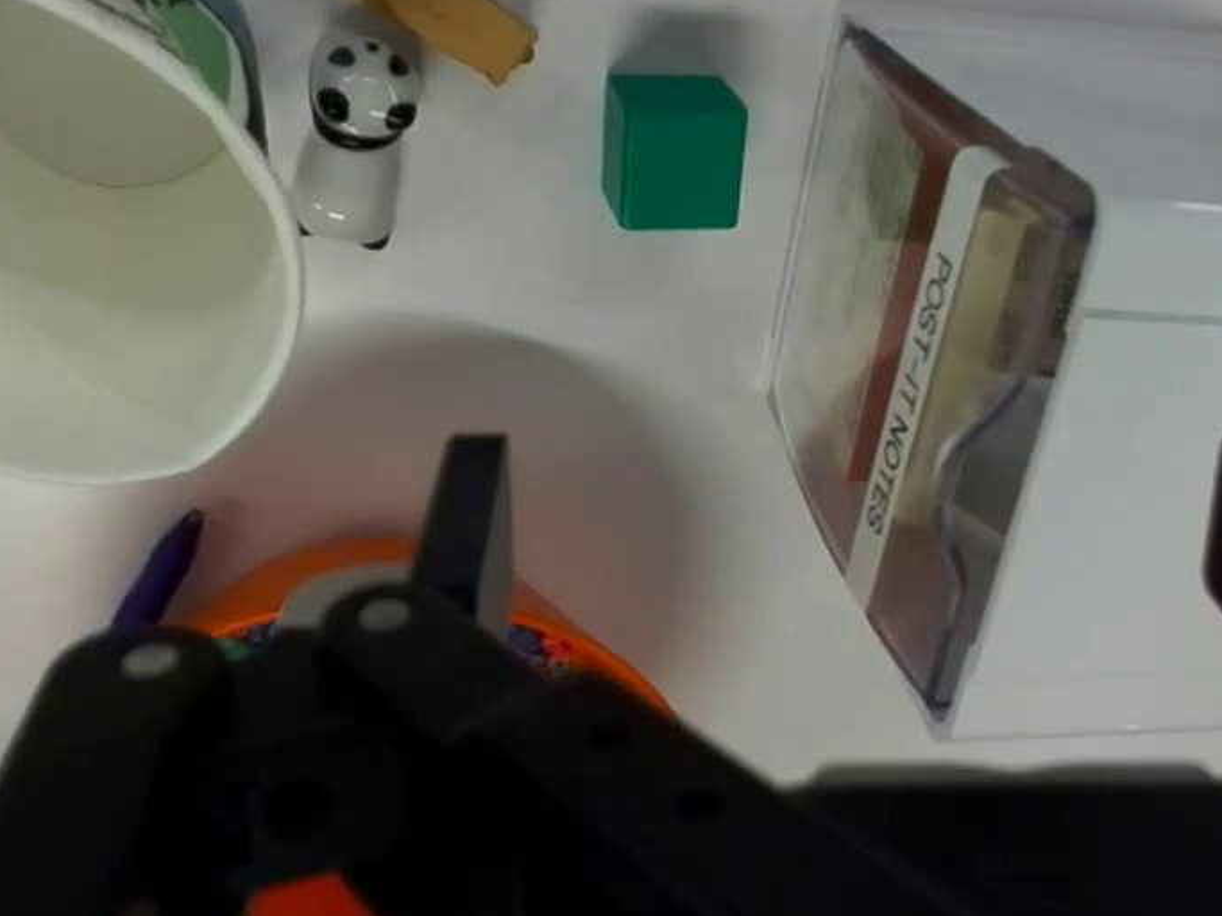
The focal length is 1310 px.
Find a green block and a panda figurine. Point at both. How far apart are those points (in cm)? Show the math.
Green block: at (671, 113), depth: about 30.7 cm
Panda figurine: at (369, 59), depth: about 30.0 cm
Offset across the image: about 7.0 cm
Depth offset = 30.7 - 30.0 = 0.7 cm
Distance = sqrt(offset across the image^2 + depth offset^2) = sqrt(7.0^2 + 0.7^2) = 7.0 cm
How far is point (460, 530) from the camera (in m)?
0.131
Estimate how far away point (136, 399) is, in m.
0.240
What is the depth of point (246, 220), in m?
0.286
